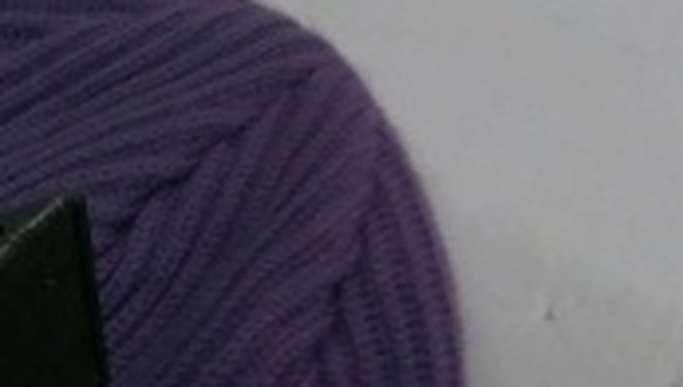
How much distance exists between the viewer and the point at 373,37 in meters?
0.216

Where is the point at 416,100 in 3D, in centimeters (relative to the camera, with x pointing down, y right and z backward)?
(-2.2, 1.8, -20.6)

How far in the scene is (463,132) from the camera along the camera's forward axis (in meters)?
0.201

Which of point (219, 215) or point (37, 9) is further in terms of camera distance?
point (37, 9)

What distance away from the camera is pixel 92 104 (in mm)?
193

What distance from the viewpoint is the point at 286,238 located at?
176 millimetres

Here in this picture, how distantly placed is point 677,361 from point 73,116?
0.138 metres

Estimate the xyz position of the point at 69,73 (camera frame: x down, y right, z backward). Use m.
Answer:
(-0.027, -0.060, -0.195)

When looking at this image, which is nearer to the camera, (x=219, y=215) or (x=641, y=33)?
(x=219, y=215)

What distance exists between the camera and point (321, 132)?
18.8 cm

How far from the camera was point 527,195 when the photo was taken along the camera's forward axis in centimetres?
19.2

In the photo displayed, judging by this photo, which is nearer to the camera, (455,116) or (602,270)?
(602,270)

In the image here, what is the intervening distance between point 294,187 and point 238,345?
0.036 m

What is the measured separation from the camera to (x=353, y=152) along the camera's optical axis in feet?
0.608

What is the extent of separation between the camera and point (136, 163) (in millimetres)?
184

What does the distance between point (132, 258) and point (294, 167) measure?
38mm

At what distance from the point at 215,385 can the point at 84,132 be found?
2.54 inches

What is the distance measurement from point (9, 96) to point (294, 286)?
0.078 meters

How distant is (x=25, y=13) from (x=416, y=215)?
102mm

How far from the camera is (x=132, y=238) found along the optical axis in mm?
177

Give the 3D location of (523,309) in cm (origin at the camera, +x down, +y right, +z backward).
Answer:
(2.4, 3.8, -17.7)
